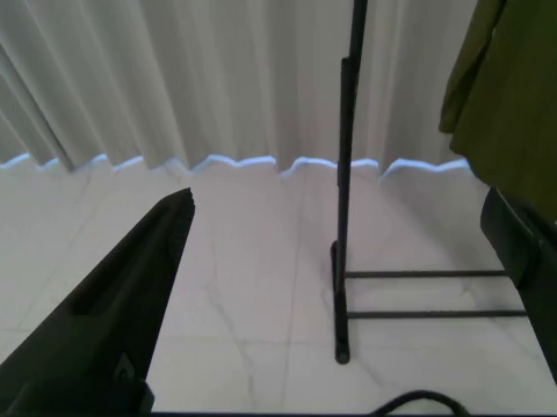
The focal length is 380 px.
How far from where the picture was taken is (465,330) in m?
1.03

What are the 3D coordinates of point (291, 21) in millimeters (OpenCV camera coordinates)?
(45, -604, 1207)

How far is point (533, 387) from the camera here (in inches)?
35.90

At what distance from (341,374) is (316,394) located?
85mm

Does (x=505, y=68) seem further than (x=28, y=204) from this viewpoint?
No

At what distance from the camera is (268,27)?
121.5 cm

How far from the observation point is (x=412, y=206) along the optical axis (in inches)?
55.07

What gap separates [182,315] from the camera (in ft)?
3.73

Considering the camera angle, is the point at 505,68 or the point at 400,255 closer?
the point at 505,68

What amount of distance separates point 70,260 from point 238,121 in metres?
0.78

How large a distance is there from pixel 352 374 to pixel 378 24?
41.81 inches

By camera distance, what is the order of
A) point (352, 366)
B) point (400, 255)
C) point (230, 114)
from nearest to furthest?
point (352, 366) → point (400, 255) → point (230, 114)

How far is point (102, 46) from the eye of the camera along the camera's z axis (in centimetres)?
128.0

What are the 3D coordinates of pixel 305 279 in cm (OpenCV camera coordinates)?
(9.0, 22.9, 120.0)

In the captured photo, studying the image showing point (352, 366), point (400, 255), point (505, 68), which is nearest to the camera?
point (505, 68)

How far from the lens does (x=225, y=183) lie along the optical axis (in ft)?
5.10

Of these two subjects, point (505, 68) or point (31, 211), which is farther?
point (31, 211)

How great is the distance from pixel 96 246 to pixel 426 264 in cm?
112.9

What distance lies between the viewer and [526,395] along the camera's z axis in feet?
2.95

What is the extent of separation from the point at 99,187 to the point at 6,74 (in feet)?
1.60

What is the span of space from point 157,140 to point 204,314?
78.2cm

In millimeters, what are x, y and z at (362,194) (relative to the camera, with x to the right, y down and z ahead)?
(334, -56, 1463)

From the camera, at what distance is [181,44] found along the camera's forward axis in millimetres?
1293
